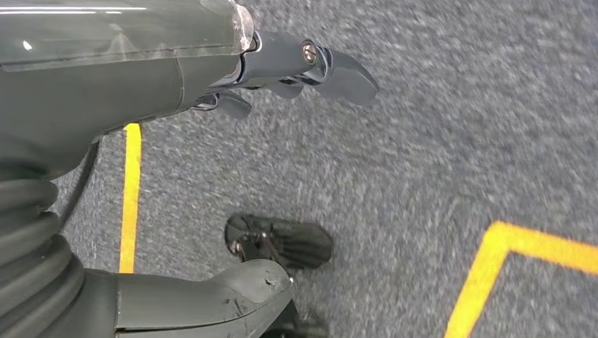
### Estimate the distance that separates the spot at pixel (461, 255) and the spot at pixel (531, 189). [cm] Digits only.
6.0

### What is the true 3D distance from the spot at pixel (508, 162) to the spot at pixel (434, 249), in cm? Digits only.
7.3

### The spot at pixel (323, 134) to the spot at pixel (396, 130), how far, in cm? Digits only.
4.8

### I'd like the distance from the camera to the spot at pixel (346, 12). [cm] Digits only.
21.6

